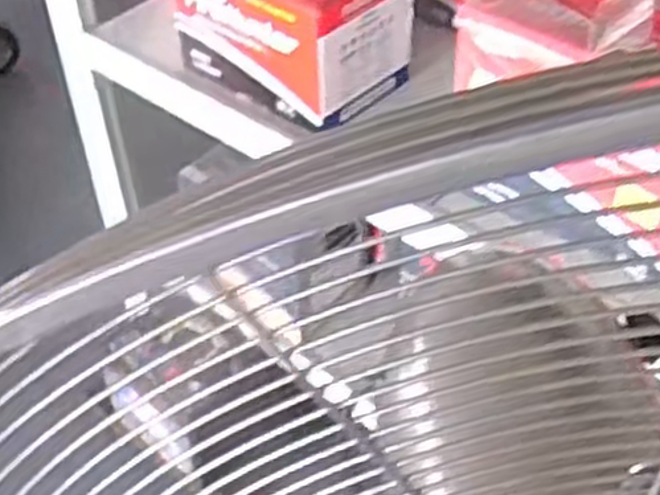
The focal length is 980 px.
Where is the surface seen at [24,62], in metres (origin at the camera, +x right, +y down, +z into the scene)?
(-0.861, -0.519, 2.758)

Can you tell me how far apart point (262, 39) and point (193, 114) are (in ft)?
0.97

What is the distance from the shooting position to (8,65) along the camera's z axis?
2.68 meters

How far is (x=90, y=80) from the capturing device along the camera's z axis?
155.5 cm

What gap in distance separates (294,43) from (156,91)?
1.255ft

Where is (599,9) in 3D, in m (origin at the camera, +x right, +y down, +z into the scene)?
(0.273, -0.240, 1.018)

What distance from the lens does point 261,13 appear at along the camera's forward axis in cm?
123.1

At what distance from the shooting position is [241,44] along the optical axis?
1299 millimetres

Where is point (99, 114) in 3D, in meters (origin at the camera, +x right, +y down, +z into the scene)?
(-0.376, -0.216, 1.596)

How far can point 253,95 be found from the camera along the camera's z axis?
1.34 metres

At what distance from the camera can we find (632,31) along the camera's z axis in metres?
0.97

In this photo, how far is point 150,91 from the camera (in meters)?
1.54

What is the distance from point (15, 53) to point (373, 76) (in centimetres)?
169.4

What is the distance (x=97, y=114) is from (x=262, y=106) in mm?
386

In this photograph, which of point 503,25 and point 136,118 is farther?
point 136,118

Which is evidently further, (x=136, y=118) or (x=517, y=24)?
(x=136, y=118)

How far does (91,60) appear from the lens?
153.1cm

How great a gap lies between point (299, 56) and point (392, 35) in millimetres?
141

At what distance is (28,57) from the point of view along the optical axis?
2.77 meters

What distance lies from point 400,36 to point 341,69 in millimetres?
120
